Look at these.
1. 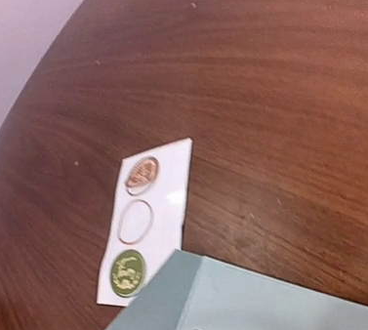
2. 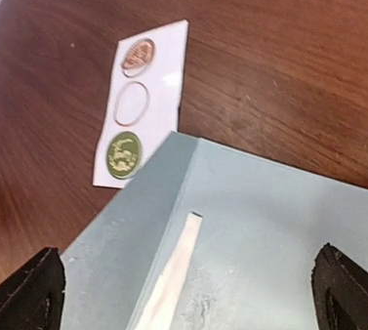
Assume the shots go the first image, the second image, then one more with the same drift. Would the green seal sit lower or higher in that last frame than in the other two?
higher

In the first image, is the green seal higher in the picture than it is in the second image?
no

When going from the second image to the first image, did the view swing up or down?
up

